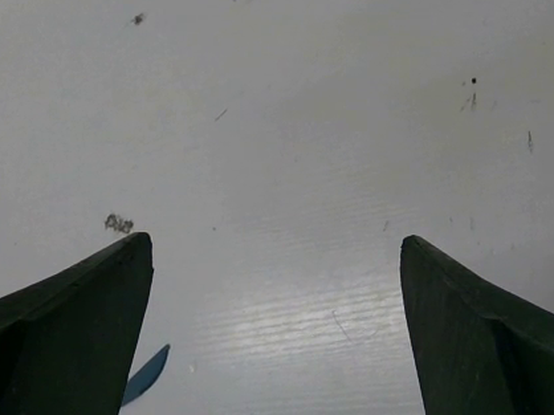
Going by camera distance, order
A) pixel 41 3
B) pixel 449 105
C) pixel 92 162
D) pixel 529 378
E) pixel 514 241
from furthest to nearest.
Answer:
pixel 41 3
pixel 92 162
pixel 449 105
pixel 514 241
pixel 529 378

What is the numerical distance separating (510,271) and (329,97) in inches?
5.75

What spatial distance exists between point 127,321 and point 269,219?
0.20 meters

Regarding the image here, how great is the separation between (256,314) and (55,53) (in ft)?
1.03

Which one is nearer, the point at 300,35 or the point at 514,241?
the point at 514,241

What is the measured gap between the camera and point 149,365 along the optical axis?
0.36 metres

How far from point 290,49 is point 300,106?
4.2cm

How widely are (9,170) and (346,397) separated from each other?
359mm

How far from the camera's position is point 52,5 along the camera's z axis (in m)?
0.48

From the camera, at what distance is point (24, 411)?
8.3cm

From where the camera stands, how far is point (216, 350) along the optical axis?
33.3 cm

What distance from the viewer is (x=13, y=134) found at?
47.7cm

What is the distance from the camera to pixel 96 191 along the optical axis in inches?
16.17

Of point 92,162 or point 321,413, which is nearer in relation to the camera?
point 321,413

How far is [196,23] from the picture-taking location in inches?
15.25

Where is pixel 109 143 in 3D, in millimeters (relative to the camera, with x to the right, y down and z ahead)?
(-132, -50, 412)

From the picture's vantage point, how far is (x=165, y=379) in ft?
1.14

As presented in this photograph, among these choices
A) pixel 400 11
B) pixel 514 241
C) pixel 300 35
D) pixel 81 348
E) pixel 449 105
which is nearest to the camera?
pixel 81 348

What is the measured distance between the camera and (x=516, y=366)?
7.2 centimetres

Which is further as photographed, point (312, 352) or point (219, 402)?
point (219, 402)

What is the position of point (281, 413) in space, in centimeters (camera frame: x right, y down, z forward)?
(0.3, 11.8, 30.4)

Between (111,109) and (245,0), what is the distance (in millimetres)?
139

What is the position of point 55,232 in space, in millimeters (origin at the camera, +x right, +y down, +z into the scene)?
(-179, 20, 426)
